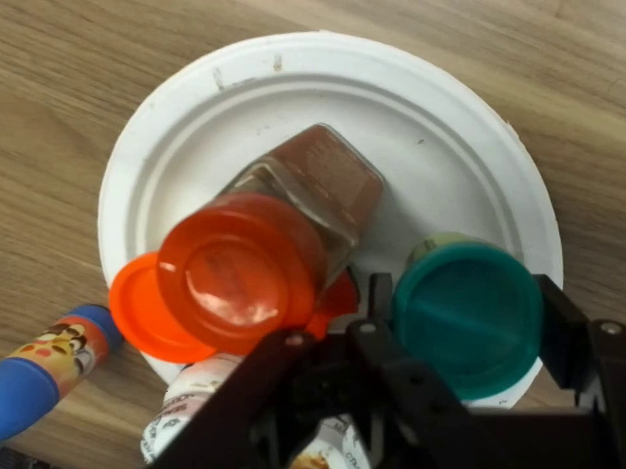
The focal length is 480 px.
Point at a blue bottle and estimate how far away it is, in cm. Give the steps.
Position in the image: (19, 397)
Edges: (9, 356), (48, 411)
Apparent size = √((48 - 9)² + (411 - 356)²) = 67 px
Actual size ≈ 3.2 cm
Depth = focal length × actual size / apparent size = 480 × 3.2 / 67 = 22.9 cm
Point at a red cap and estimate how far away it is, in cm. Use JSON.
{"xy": [234, 273], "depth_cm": 12.3}
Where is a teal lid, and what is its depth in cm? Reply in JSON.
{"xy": [469, 319], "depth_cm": 15.6}
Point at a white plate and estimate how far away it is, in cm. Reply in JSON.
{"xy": [469, 137], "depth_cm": 18.8}
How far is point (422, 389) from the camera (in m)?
0.093
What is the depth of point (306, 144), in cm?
17.3
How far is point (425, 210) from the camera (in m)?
0.220
